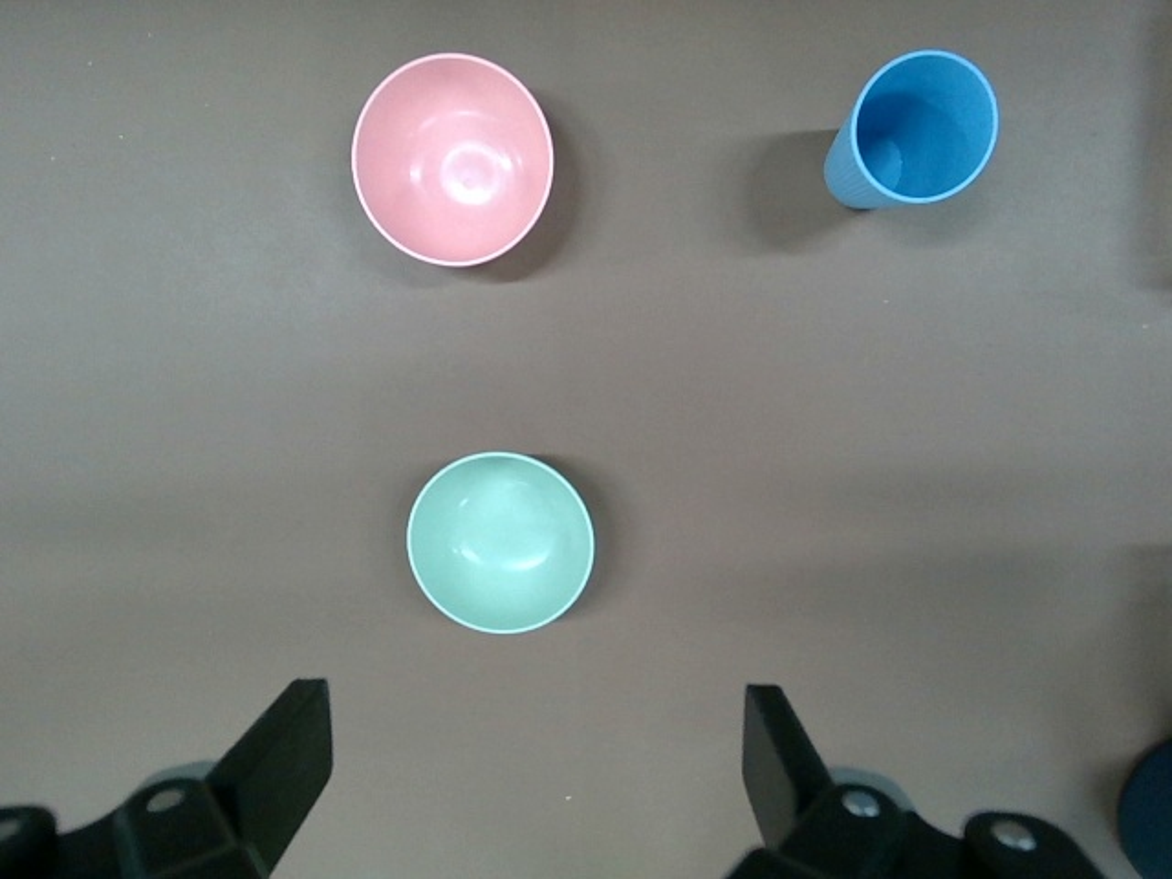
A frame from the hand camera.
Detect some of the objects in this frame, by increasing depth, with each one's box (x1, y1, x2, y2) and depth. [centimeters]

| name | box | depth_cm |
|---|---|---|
| blue cup | [824, 49, 998, 209] | 45.9 |
| pink bowl | [352, 53, 553, 266] | 50.8 |
| mint green bowl | [407, 452, 595, 634] | 55.3 |

